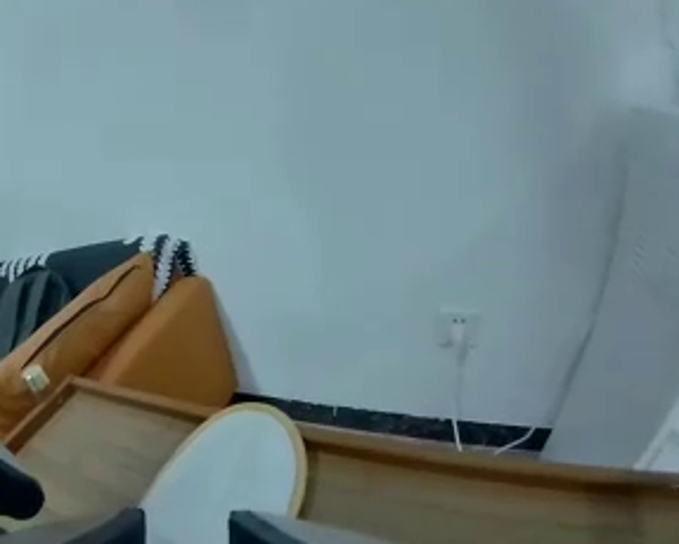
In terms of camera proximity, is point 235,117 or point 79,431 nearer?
point 79,431

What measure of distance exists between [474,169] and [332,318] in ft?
1.42

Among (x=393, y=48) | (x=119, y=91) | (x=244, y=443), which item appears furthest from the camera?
(x=119, y=91)

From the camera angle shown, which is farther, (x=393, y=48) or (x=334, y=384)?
(x=334, y=384)

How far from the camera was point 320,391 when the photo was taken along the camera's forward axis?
0.97 m

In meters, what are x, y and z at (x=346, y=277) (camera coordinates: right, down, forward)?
(0.016, 0.013, 0.818)

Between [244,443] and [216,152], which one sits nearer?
[244,443]

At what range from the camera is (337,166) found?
2.353 feet

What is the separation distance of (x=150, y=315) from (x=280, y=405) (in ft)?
1.72

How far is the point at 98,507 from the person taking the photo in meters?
0.19

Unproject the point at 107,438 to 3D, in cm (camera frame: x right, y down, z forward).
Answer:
(-20.1, 15.1, 24.8)

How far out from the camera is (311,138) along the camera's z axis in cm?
69.9

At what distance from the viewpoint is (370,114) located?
663mm

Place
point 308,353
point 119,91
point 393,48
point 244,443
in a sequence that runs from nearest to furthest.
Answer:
point 244,443 < point 393,48 < point 119,91 < point 308,353

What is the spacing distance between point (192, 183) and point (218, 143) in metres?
0.12

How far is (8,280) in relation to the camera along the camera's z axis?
0.90 meters

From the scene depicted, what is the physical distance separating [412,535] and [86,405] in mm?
321

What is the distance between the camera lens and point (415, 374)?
0.89 meters

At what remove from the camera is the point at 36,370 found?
267mm

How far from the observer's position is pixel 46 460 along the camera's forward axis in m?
0.21

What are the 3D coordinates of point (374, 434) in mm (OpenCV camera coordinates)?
(125, 456, 1009)

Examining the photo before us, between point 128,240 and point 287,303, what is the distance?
0.45 metres

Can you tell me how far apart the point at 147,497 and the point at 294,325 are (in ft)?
2.29
